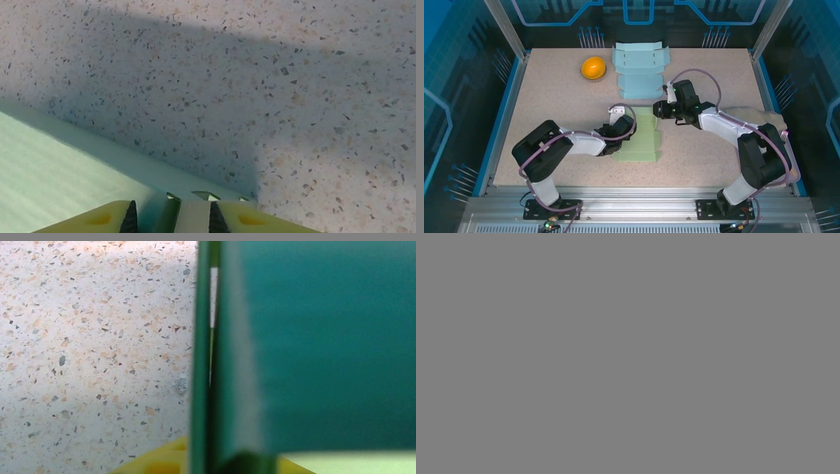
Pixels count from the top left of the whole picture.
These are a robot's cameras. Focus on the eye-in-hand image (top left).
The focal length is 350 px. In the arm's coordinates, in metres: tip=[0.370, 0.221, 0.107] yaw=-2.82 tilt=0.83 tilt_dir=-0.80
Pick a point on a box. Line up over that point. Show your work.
Box: pixel (17, 158)
Going straight down, the gripper lands at: (174, 220)
Offset right in the image ≈ -0.056 m
Offset up in the image ≈ 0.019 m
Image right, in the arm's axes = (cos(yaw), sin(yaw)) = (cos(-2.82), sin(-2.82)) = (-0.949, -0.316)
Image up, in the arm's axes = (-sin(yaw), cos(yaw)) = (0.316, -0.949)
Move = offset right × image right + offset up × image up = -0.056 × (-0.949, -0.316) + 0.019 × (0.316, -0.949) = (0.059, 0.000) m
New position = tip + move = (0.370, 0.221) + (0.059, 0.000) = (0.429, 0.221) m
Distance to move = √(0.059² + 0.000²) = 0.059 m
Lined up to begin with (within 0.02 m)? 0.059 ≥ 0.02, so no
